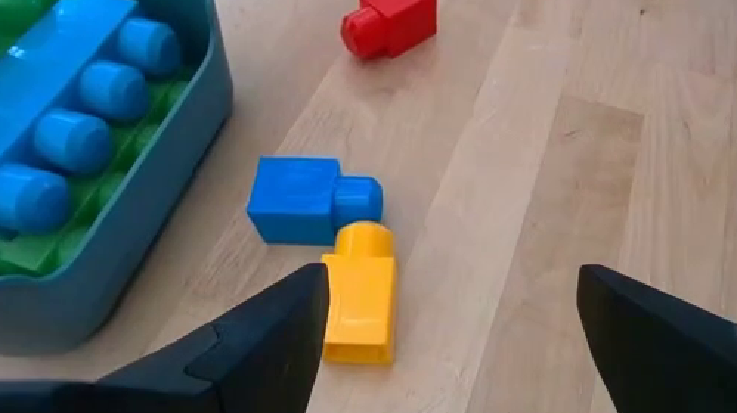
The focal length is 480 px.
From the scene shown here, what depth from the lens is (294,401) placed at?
0.086 meters

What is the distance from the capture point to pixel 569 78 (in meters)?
0.281

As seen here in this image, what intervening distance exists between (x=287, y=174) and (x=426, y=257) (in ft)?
0.251

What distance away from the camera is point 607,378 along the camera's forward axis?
91mm

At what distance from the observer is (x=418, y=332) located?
21.1 centimetres

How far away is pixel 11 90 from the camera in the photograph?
0.729 feet

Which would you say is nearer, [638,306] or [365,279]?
[638,306]

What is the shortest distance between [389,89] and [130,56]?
0.452 ft

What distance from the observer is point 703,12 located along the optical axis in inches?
11.82

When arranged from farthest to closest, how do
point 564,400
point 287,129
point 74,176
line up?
point 287,129 → point 74,176 → point 564,400

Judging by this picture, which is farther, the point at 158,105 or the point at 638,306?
the point at 158,105

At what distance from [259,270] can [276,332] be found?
165 mm

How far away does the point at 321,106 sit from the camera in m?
0.290

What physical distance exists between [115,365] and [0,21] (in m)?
0.166

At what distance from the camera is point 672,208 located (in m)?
0.228

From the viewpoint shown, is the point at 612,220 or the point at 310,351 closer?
the point at 310,351

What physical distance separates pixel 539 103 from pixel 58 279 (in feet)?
0.815

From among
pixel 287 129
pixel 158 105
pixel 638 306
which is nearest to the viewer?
pixel 638 306

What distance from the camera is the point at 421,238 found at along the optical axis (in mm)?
236

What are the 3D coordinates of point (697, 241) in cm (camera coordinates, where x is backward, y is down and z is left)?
(-21.8, 1.7, -16.0)

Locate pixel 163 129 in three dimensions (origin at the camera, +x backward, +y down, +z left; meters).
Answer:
(-0.222, -0.035, 0.091)

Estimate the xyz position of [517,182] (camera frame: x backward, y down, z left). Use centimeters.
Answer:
(-24.7, -1.3, -7.9)

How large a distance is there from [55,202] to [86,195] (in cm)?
1.6
